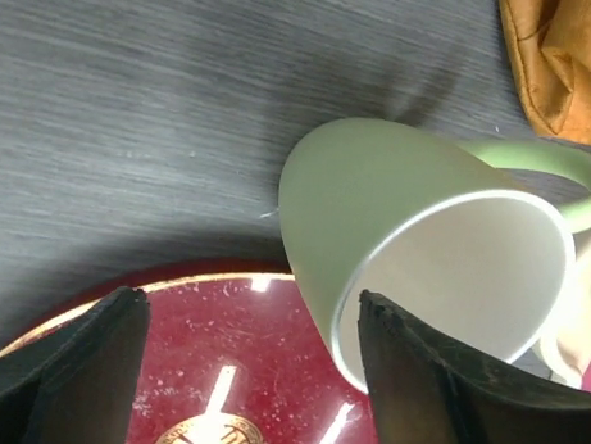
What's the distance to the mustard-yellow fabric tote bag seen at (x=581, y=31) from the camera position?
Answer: approximately 20.3 cm
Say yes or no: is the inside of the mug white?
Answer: Yes, the inside of the mug is white.
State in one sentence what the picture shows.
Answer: The picture shows a robot gripper's dark fingers at a tipped-over green mug, beside a glossy red round item with gold trim on a grey wood-grain surface.
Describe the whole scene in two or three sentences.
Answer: A pale green mug with a white interior lies tipped on its side on a dark grey wood-grain surface, partly over a shiny dark red round object with a gold rim and a gold emblem. Two dark gripper fingers reach in from the bottom, one of them overlapping the mug's opening. Orange-yellow fabric is bunched in the top right corner, and a pale object is partly visible at the right edge.
